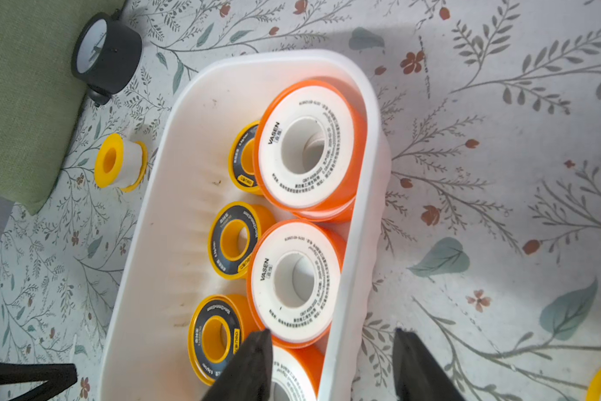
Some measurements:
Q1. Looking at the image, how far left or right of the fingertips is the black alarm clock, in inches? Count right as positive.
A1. -10.8

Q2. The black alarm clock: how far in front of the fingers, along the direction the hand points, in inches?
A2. 12.8

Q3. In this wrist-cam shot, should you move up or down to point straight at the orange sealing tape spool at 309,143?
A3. up

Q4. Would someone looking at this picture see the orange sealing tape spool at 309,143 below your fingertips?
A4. no

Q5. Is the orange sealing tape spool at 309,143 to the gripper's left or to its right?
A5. left

